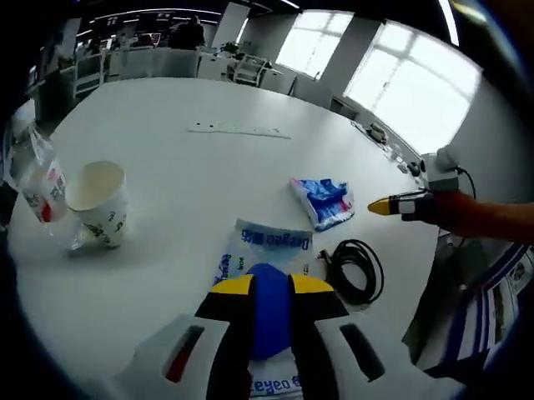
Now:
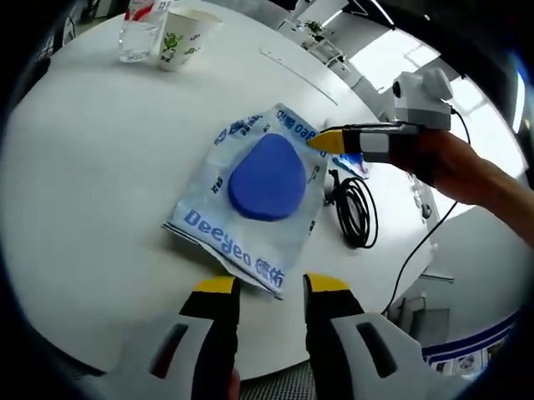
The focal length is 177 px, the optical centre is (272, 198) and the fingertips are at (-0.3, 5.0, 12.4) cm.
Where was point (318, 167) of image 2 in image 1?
[306, 266]
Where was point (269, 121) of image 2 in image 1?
[239, 254]
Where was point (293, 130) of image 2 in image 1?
[266, 243]
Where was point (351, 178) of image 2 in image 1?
[345, 242]
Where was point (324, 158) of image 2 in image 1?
[308, 249]
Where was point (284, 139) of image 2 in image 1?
[267, 266]
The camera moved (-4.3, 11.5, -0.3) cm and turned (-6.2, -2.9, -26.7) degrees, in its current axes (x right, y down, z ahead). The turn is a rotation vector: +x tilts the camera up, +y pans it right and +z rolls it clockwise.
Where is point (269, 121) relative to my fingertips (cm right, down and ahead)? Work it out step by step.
In image 1: (239, 254)
Lens distortion: too large to triangulate
Depth by eye ≈ 20.1 cm
Right of the camera ≈ -0.4 cm
Down from the camera ≈ -9.5 cm
From the fingertips = (right, down, depth) − fingertips = (-0.4, -9.5, 20.1) − (-0.3, 5.0, 12.4) = (-0.1, -14.5, 7.7) cm
Is that point where the fingertips would close? no
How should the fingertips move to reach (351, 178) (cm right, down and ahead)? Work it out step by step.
In image 1: (345, 242)
Lens distortion: too large to triangulate
Depth by eye ≈ 25.1 cm
Right of the camera ≈ 12.2 cm
Down from the camera ≈ -3.1 cm
From the fingertips = (right, down, depth) − fingertips = (12.2, -3.1, 25.1) − (-0.3, 5.0, 12.4) = (12.5, -8.1, 12.7) cm
Is that point where the fingertips would close? no
